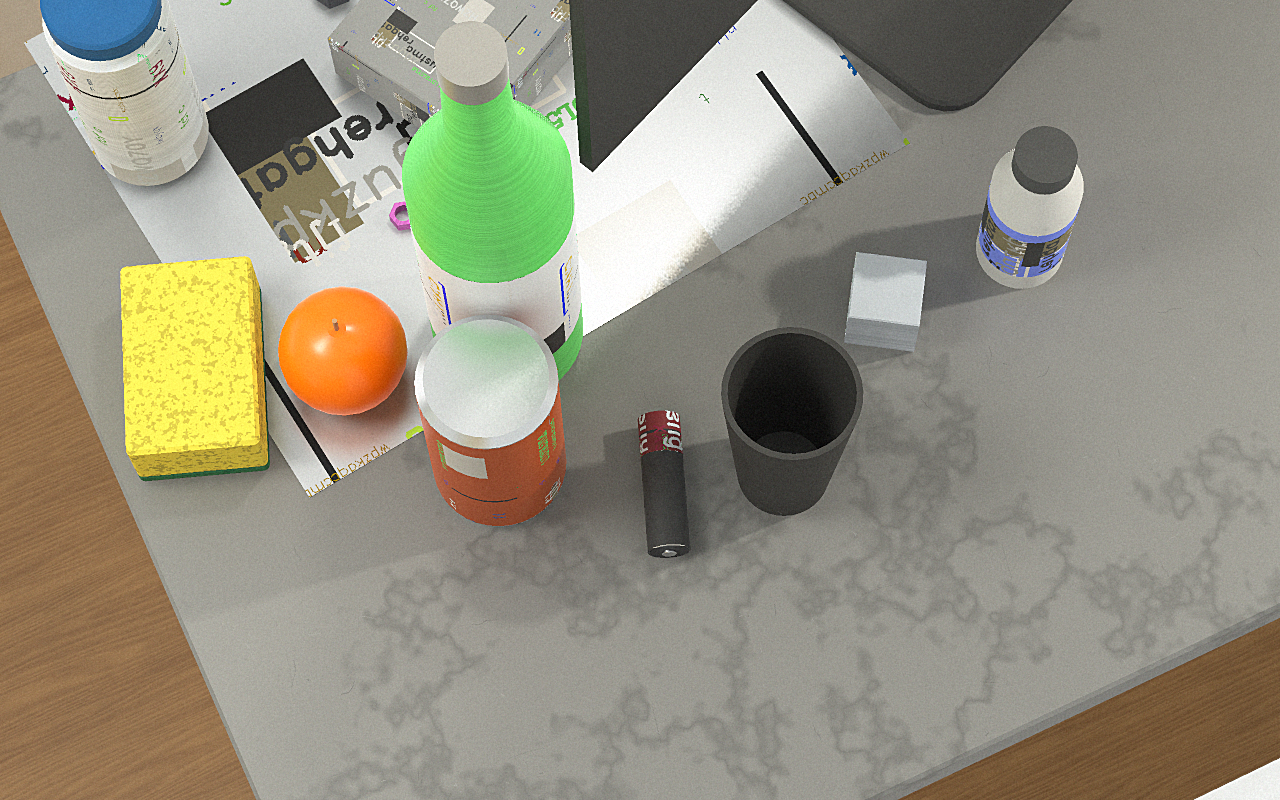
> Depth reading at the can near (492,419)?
It's roughly 1.33 meters from the lens.
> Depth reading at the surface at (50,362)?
It's roughly 2.36 meters from the lens.
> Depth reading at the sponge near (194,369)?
It's roughly 1.42 meters from the lens.
